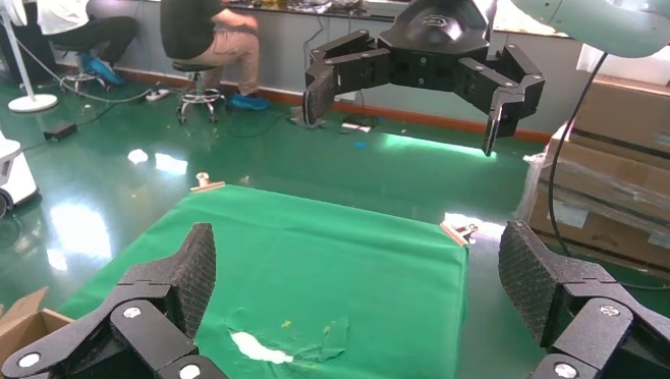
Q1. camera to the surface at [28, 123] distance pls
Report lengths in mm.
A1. 3219 mm

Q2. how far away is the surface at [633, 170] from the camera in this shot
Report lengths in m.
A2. 1.801 m

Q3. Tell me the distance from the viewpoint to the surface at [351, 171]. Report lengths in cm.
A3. 269.8 cm

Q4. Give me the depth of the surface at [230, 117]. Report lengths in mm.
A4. 3369 mm

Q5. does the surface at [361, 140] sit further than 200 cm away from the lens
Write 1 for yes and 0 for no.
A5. 1

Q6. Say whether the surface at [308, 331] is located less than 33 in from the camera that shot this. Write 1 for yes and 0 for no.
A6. 1

